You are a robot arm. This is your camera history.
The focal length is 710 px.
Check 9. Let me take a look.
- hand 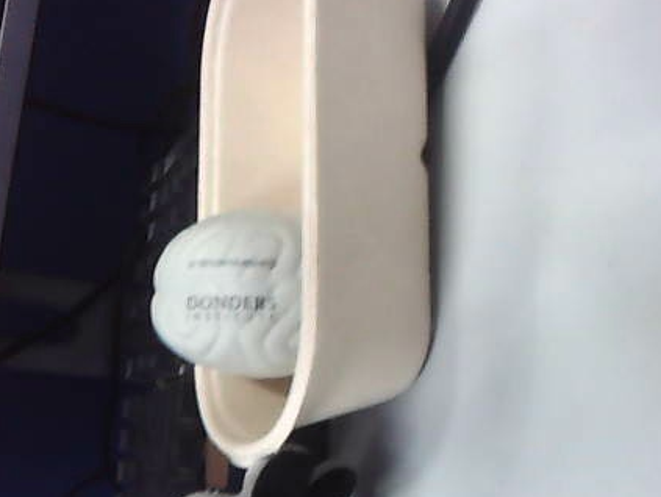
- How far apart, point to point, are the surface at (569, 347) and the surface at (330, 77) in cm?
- roughly 9.5 cm
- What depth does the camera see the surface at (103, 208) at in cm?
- That's 52.0 cm.
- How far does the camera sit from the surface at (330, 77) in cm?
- Approximately 19.5 cm.
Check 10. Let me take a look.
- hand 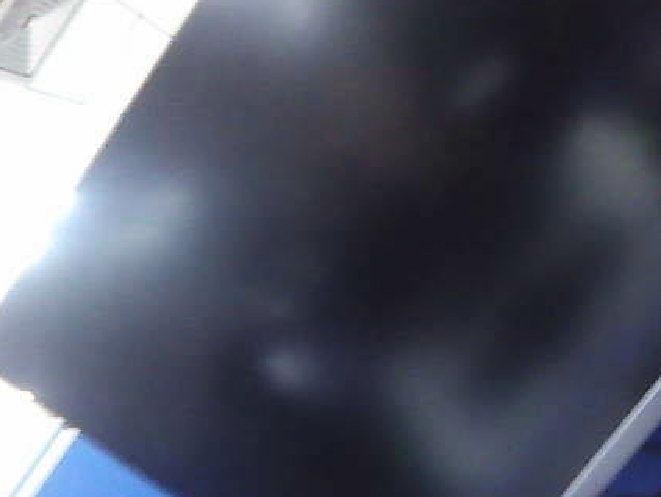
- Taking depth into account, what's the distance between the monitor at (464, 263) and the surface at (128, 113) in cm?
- They're about 21.2 cm apart.
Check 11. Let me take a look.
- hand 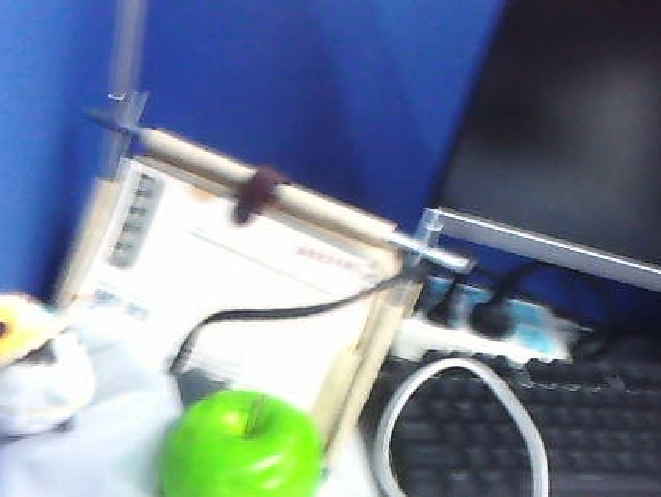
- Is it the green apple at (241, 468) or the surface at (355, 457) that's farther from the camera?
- The surface at (355, 457) is further.
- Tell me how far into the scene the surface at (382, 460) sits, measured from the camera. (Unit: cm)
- The depth is 42.2 cm.
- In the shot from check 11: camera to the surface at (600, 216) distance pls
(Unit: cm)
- 47.1 cm from the camera.
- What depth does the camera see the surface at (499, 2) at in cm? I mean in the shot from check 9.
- Maybe 21.0 cm.
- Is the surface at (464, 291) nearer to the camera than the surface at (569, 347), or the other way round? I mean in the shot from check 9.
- The surface at (569, 347) is the nearer one.
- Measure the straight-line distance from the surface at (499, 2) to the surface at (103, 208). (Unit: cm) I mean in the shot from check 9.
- About 37.6 cm.
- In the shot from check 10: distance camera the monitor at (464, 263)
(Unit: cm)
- 41.4 cm or so.
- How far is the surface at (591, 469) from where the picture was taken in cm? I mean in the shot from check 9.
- Somewhere near 14.2 cm.
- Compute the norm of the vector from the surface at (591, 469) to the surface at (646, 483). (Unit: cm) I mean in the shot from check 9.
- About 1.5 cm.
